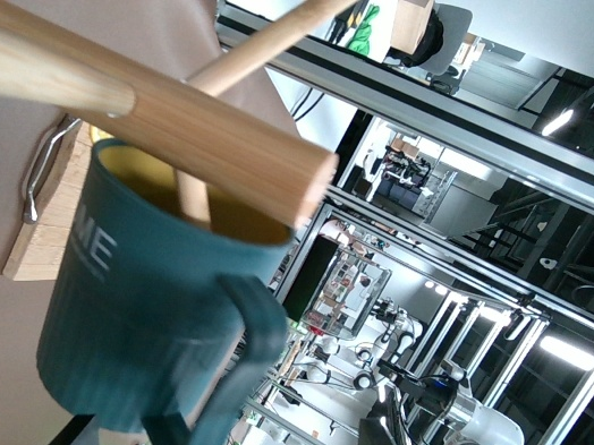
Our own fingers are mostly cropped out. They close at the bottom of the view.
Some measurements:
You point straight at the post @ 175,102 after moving 0.01m left and 0.12m up.
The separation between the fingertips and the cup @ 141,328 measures 0.06m.
